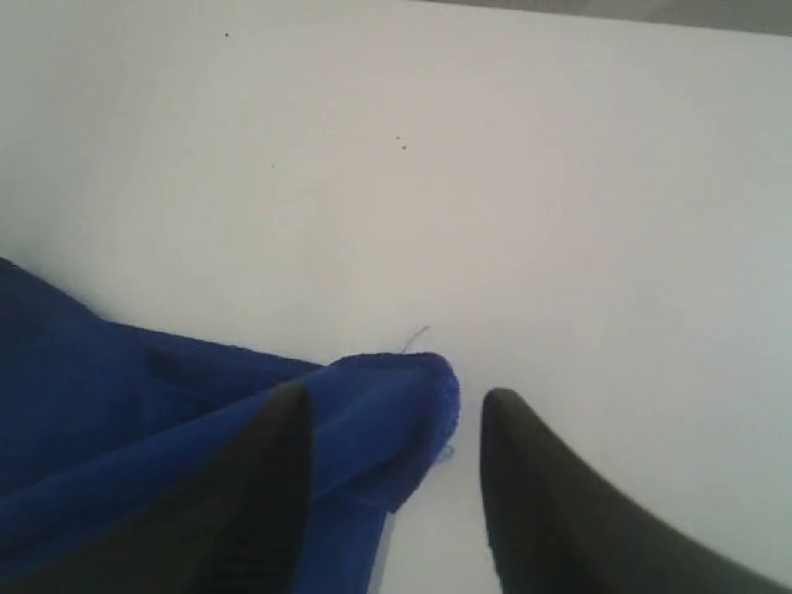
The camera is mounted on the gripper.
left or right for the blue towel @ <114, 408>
Left.

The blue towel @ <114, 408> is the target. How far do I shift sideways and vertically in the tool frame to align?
Left 11.2 centimeters, down 6.9 centimeters.

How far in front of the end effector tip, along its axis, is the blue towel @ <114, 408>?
About 11.5 centimeters.

